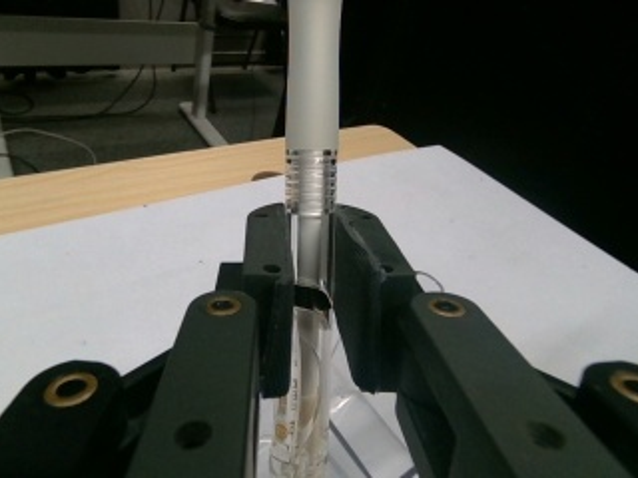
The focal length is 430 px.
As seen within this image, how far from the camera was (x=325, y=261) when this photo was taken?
0.339 ft

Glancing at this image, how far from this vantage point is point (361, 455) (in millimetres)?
234

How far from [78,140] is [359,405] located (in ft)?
5.037

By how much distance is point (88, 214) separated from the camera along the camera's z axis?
34.1cm

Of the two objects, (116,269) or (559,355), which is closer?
(116,269)

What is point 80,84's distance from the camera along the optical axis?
5.698 ft

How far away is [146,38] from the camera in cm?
131.8

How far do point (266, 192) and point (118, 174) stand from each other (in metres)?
0.140

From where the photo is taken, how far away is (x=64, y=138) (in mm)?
1431

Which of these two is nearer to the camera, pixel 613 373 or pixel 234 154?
pixel 613 373

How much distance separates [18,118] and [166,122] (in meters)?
0.520

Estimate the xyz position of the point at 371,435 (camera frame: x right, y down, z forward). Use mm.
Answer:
(29, 110, 245)

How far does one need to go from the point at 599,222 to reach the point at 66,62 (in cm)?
136.2

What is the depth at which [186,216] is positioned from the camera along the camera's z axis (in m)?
0.340

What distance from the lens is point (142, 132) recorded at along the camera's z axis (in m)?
1.579

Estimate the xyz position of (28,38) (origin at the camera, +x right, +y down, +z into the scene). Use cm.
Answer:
(-78.6, -54.4, 109.7)

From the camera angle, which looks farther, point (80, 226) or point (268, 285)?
point (80, 226)
